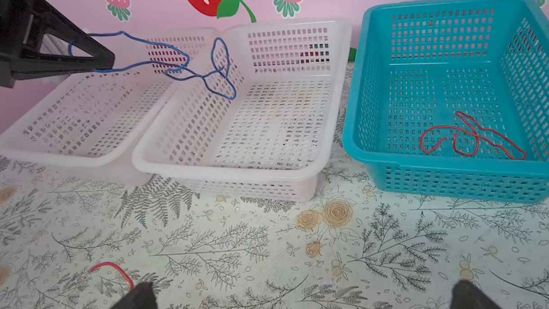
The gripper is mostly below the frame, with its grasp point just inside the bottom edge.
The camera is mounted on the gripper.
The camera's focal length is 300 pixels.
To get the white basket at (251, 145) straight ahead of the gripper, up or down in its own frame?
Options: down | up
down
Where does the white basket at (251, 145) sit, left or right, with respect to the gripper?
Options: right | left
left
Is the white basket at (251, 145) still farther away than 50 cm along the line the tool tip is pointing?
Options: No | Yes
No
